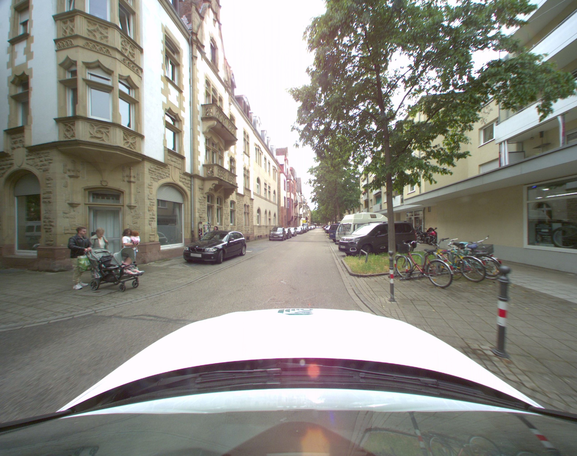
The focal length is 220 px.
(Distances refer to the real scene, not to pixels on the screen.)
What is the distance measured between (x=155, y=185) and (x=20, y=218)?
546 cm

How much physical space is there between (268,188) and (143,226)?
76.1 ft

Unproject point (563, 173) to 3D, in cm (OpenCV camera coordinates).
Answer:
(822, -158, 653)

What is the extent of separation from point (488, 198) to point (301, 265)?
8909 millimetres

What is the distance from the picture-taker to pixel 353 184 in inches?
1166

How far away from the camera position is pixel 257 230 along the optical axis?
83.0 feet

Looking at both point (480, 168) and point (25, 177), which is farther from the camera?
point (480, 168)

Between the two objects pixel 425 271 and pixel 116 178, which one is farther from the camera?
pixel 116 178

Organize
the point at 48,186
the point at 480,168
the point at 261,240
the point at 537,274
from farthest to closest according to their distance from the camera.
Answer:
1. the point at 261,240
2. the point at 480,168
3. the point at 48,186
4. the point at 537,274

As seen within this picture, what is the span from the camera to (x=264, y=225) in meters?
28.5

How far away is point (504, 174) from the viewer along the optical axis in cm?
711

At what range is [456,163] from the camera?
28.0 feet

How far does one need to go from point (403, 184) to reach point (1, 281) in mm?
15580

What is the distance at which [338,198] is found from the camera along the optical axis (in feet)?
105

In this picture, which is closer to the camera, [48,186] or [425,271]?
[425,271]

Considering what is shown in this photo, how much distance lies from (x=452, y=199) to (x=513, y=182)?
4.80 meters

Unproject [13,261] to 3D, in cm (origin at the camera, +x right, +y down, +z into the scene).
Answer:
(-1092, 133, 846)

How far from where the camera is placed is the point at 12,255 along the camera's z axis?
8850 millimetres

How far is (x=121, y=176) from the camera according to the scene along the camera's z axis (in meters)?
8.78

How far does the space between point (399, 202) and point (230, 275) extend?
844 inches

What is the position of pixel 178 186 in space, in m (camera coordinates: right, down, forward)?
(-6.10, -2.12, 11.59)

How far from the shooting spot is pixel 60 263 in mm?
7805

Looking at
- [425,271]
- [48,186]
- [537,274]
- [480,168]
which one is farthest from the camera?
[480,168]
